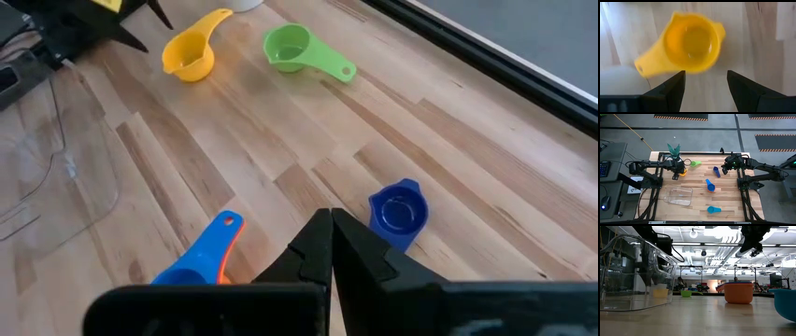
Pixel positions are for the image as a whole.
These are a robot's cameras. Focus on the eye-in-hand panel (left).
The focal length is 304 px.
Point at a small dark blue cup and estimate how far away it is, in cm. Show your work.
Position in the image: (398, 210)
Endpoints: (377, 193), (423, 227)
Size in pixels = √((423 − 377)² + (227 − 193)²) = 57 px
Real size ≈ 5.6 cm
Depth = focal length × real size / size in pixels = 304 × 5.6 / 57 = 29.9 cm
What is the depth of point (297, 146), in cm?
38.4
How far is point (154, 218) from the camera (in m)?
0.39
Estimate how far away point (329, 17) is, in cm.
45.7
